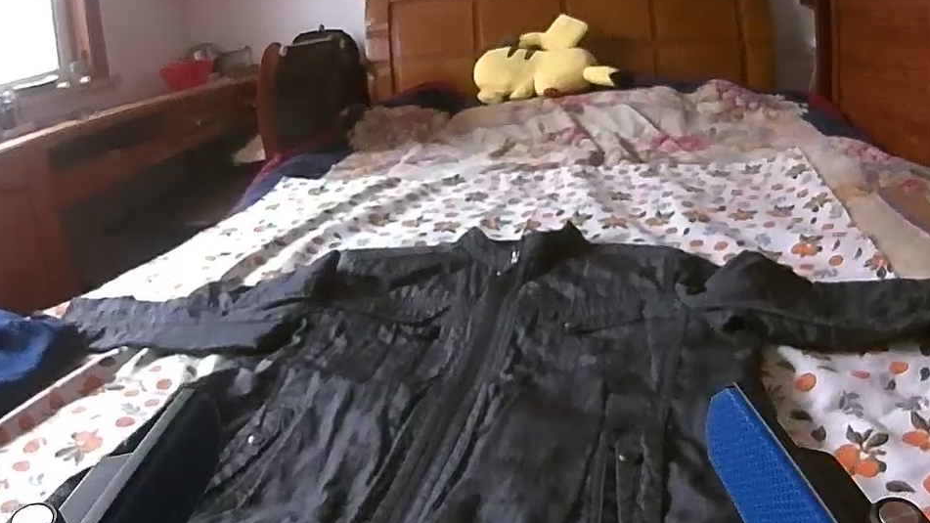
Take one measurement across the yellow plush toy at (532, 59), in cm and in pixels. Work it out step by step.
True size ≈ 37.6 cm
Edges: (475, 69), (587, 50)
Size in pixels = √((587 - 475)² + (69 - 50)²) = 114 px
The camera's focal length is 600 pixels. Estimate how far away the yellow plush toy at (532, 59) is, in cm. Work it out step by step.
Distance = focal length × true size / size in pixels = 600 × 37.6 / 114 = 197.9 cm
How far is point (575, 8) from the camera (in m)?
2.024
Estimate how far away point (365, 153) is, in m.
1.690
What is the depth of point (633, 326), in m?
0.603
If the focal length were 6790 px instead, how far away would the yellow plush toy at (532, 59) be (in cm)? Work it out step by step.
Distance = focal length × true size / size in pixels = 6790 × 37.6 / 114 = 2239.5 cm
